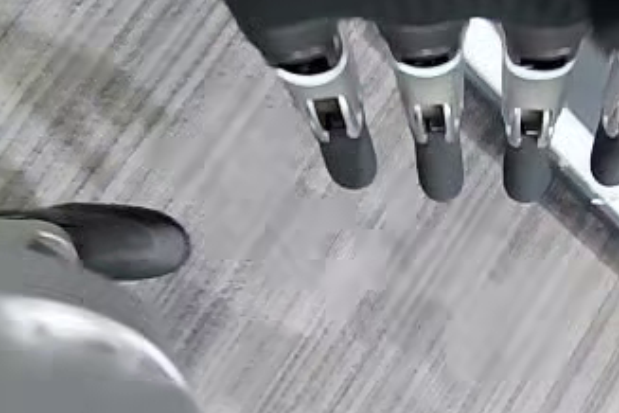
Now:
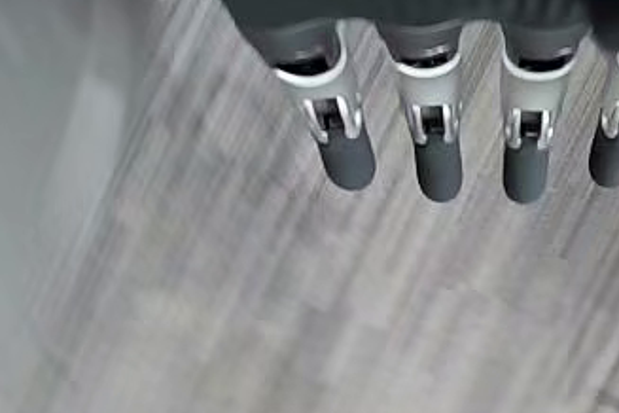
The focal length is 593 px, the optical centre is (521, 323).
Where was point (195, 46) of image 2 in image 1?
out of view
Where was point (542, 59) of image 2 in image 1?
on the gripper
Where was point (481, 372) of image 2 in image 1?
out of view
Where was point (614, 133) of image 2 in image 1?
on the gripper
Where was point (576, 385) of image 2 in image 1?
out of view
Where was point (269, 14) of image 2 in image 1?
on the gripper
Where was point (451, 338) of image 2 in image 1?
out of view
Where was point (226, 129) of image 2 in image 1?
out of view
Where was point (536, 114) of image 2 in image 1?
on the gripper
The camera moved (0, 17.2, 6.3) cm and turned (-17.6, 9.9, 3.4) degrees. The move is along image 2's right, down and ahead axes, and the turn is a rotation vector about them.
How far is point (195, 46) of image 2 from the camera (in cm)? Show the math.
Match in image 1: out of view, so can't triangulate
Estimated depth ~ 54.6 cm
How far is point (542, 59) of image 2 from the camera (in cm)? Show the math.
Match in image 1: it moves with the camera, so can't triangulate
Estimated depth ~ 11.8 cm
